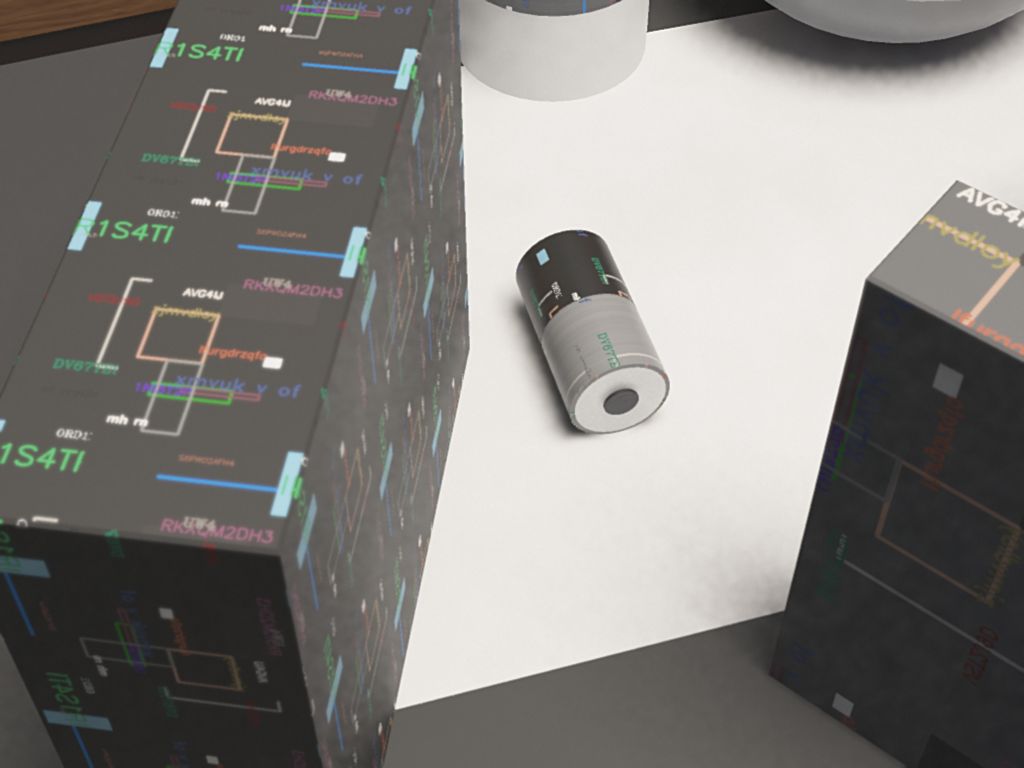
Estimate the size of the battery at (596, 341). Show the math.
Actual size ≈ 6.8 cm
Edges: (554, 234), (631, 427)
Apparent size = sqrt((631 - 554)^2 + (427 - 234)^2) = 208 px
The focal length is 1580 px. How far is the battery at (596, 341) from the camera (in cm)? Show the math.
Depth = focal length * actual size / apparent size = 1580 * 6.8 / 208 = 51.7 cm
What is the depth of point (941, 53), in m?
0.628
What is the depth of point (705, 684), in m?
0.447
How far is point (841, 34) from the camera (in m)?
0.610
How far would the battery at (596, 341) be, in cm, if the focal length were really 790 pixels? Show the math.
Depth = focal length * actual size / apparent size = 790 * 6.8 / 208 = 25.8 cm
